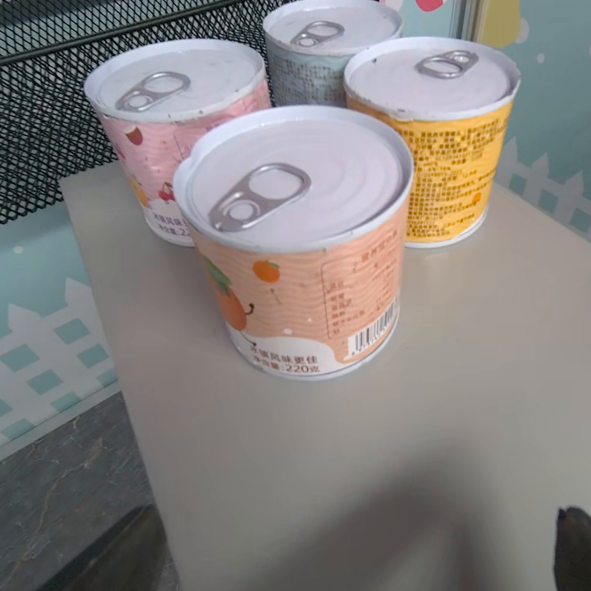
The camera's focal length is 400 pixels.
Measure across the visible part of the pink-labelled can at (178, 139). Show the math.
Physical span ≈ 6.9 cm
Edge pixels: (122, 166), (269, 96)
Span in the image = √((269 - 122)² + (166 - 96)²) = 163 px
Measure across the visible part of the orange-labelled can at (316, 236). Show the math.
Physical span ≈ 9.6 cm
Edge pixels: (266, 110), (366, 362)
Span in the image = √((366 - 266)² + (362 - 110)²) = 271 px
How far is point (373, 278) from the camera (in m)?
0.124
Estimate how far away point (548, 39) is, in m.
0.538
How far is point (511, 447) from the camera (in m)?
0.131
